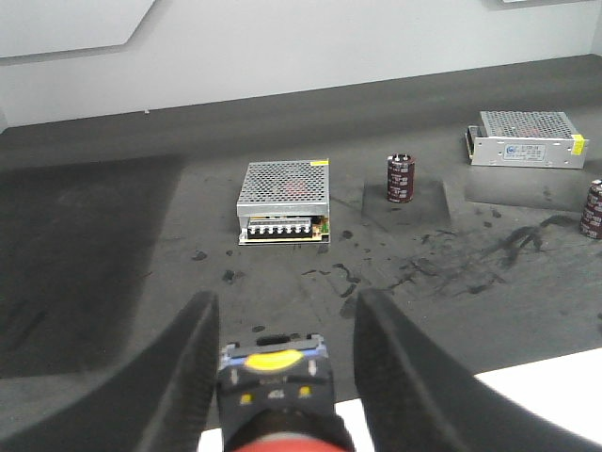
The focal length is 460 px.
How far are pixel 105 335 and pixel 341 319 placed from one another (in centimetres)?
19.7

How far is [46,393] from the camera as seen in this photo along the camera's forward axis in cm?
34.5

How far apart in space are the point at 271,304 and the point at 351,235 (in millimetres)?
128

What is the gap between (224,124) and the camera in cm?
81.4

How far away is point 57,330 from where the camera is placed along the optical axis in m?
0.40

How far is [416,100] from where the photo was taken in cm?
85.0

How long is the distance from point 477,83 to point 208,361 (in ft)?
3.07

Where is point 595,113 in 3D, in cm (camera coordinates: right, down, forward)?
(48.0, -14.6, 73.5)

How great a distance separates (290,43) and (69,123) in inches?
17.44

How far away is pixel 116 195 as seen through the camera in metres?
0.61

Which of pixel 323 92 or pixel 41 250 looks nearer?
pixel 41 250

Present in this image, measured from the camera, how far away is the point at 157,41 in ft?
2.81

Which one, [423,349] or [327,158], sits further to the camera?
[327,158]

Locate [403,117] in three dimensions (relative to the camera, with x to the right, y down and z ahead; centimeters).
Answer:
(19.0, -14.9, 78.1)

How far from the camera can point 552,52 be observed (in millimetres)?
1019

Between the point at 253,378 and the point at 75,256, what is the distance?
0.45 meters

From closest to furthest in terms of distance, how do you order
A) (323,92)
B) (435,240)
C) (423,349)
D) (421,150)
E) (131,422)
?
(131,422), (423,349), (435,240), (421,150), (323,92)

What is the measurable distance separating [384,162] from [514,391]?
38.8 centimetres

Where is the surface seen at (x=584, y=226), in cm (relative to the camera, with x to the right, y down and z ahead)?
(29.0, 2.0, 46.2)

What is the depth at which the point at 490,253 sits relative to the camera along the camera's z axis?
17.63 inches

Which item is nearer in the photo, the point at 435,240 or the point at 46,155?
the point at 435,240

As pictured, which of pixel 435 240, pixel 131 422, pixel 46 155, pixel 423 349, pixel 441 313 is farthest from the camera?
pixel 46 155

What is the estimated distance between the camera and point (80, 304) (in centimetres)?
42.7
